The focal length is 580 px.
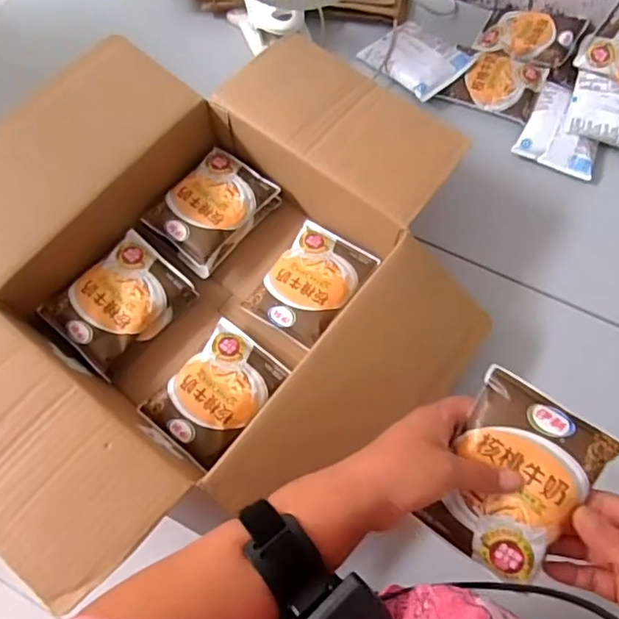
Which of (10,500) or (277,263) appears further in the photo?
(277,263)

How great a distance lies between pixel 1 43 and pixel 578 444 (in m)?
0.894

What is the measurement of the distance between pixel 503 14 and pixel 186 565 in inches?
32.14

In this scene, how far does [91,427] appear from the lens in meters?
0.500

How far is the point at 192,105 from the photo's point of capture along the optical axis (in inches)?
24.48

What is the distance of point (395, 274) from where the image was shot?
0.554 meters

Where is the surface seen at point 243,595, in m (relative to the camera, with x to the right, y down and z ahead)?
(-0.038, 0.164, 0.334)

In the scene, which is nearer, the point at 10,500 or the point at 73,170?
the point at 10,500

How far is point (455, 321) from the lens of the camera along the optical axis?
0.567 meters

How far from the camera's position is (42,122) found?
60.6 centimetres

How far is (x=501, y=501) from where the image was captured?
402 mm

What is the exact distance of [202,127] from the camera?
64.6 cm

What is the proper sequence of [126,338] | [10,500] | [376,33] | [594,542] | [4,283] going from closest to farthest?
[594,542] < [10,500] < [4,283] < [126,338] < [376,33]

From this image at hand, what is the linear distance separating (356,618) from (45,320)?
0.439 metres

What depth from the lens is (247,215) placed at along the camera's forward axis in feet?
2.141

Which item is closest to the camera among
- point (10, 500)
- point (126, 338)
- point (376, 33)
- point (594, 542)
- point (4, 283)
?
point (594, 542)

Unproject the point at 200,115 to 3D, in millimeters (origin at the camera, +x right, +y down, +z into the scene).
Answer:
(-119, -212, 634)

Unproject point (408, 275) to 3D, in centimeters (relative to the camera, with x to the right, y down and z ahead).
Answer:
(9.5, -3.3, 55.6)

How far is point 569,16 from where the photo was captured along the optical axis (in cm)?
78.2

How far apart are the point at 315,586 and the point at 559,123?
624 millimetres

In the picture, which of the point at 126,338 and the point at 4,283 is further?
the point at 126,338

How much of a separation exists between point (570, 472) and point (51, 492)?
15.82 inches

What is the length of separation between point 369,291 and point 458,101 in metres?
0.355
